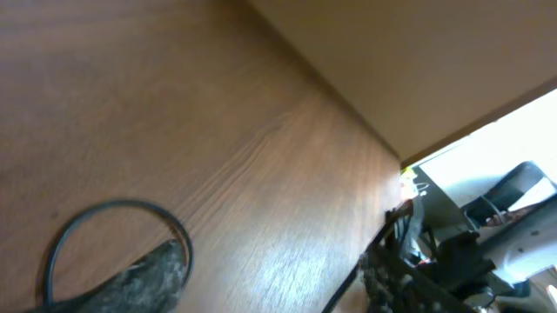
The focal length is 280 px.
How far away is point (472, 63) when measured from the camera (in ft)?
2.46

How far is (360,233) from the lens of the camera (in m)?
0.54

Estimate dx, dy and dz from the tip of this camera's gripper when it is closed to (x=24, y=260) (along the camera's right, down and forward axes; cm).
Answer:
(-19.6, 4.6, 12.1)

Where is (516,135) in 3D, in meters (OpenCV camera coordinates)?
(1.923, -0.177, 2.264)

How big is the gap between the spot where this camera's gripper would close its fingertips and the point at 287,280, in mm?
298

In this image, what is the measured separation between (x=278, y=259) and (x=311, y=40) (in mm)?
708

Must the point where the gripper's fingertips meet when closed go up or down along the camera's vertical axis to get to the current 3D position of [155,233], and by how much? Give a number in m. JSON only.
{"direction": "down", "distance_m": 0.045}

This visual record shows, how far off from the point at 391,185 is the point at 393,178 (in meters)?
0.05

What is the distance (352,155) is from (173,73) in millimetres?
452

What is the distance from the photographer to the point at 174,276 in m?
0.09

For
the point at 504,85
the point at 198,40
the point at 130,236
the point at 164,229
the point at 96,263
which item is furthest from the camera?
the point at 504,85

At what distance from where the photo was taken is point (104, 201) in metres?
0.28

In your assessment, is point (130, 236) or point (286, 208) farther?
point (286, 208)

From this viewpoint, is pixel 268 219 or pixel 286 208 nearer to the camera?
pixel 268 219

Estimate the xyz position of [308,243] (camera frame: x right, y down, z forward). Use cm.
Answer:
(4.5, 13.1, 42.9)

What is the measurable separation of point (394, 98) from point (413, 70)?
9.6 cm

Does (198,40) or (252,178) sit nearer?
(252,178)

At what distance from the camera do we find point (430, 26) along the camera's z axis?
74.6 centimetres

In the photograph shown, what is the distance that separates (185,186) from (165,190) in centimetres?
2.6

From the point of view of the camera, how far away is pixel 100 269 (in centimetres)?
24.3

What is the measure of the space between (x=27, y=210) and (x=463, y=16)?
921mm

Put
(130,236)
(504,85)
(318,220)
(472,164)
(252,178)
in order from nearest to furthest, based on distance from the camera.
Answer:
(130,236) < (252,178) < (318,220) < (504,85) < (472,164)

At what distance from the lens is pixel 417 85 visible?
829 millimetres

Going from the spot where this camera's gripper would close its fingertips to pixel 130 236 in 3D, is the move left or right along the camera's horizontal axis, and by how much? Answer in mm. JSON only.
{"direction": "left", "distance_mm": 144}

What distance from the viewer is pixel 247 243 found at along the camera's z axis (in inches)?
14.07

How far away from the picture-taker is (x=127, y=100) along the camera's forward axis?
36.2 centimetres

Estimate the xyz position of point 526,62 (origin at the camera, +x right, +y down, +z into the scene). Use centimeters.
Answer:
(62.5, -24.0, 70.8)
